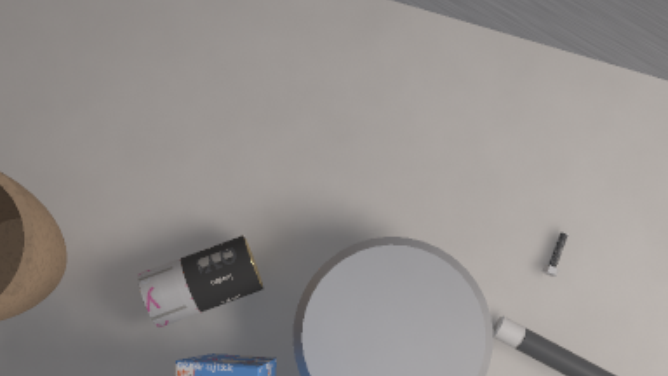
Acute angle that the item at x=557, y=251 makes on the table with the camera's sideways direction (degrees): 68
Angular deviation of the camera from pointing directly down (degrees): 10
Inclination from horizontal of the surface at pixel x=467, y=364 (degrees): 0
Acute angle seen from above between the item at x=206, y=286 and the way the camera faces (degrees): 67
